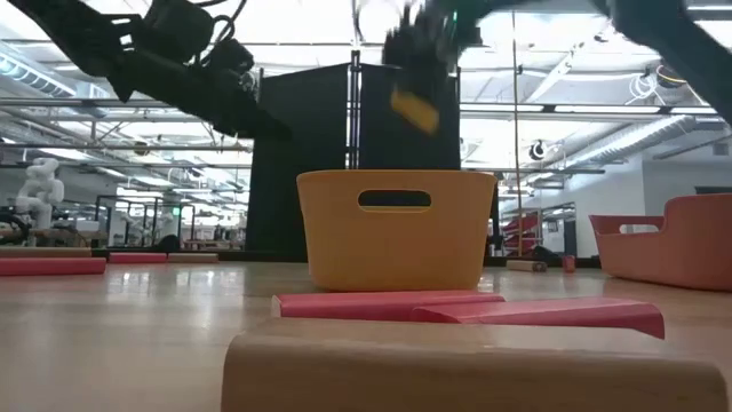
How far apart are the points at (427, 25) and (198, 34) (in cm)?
30.9
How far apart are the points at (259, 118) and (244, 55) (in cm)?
8.2
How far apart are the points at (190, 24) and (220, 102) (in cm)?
15.0
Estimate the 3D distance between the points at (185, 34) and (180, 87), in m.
0.07
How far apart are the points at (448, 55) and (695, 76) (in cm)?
29.8
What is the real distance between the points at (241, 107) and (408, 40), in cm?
27.7
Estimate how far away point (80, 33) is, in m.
0.41
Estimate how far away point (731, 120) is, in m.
0.42
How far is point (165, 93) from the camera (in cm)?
46.3
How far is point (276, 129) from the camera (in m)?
0.49
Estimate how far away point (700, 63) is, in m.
0.42
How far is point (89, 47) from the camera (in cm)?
42.4
